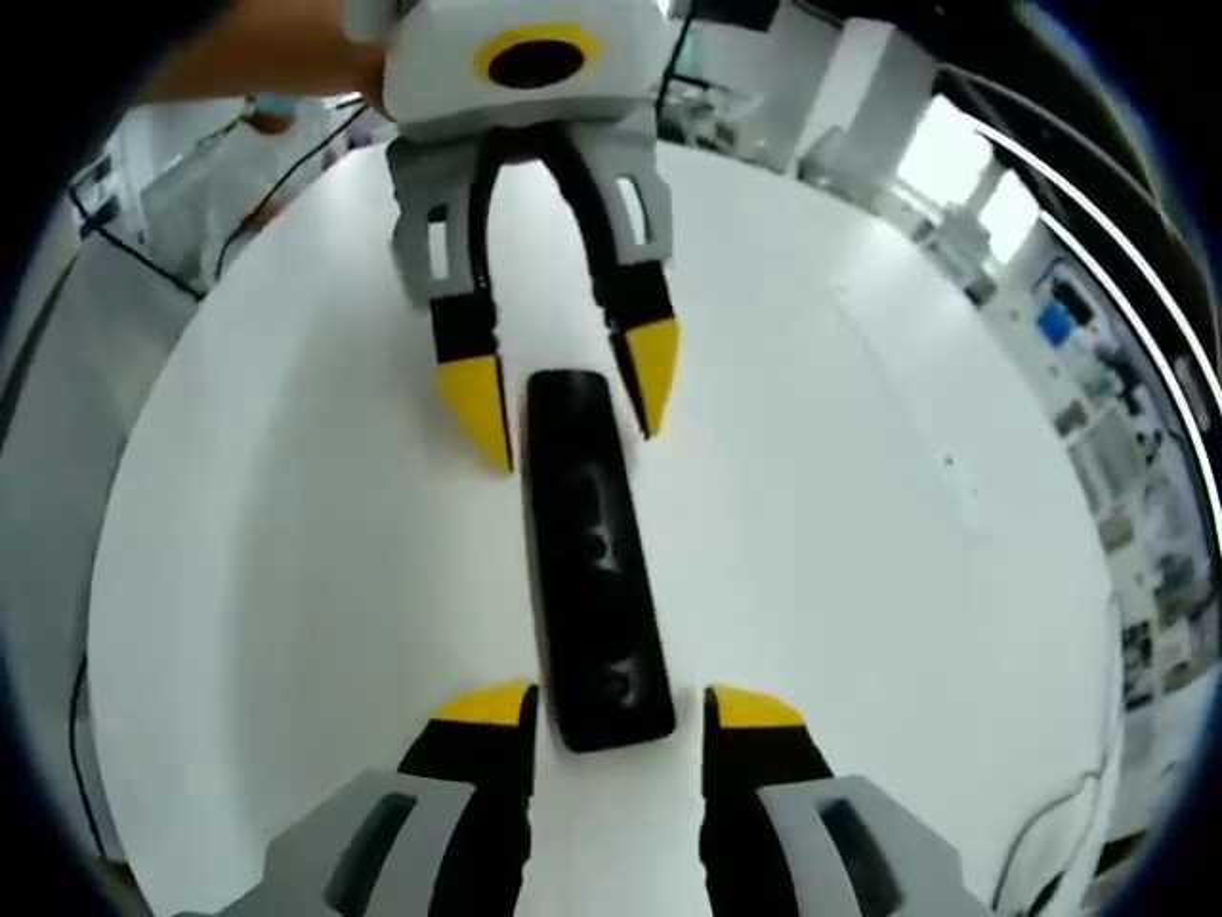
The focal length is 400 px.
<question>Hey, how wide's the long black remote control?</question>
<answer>It measures about 1.6 inches.</answer>
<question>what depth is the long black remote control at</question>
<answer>I'd say 4.5 inches.</answer>
